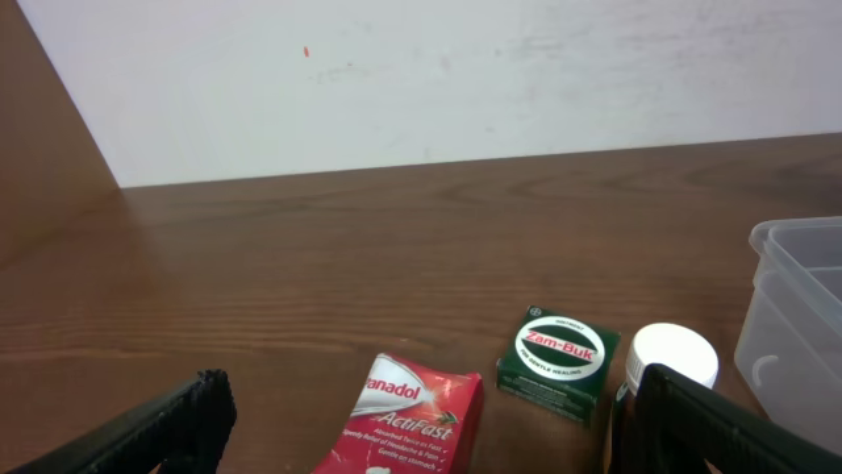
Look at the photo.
1. If someone said the red Panadol packet located at column 411, row 427 is to the right of the white cap located at column 667, row 344 in this photo, would they be wrong?
Yes
2. To shift a zoomed-in viewing window from the white cap located at column 667, row 344 over to the red Panadol packet located at column 411, row 427, would the window move right or left?
Left
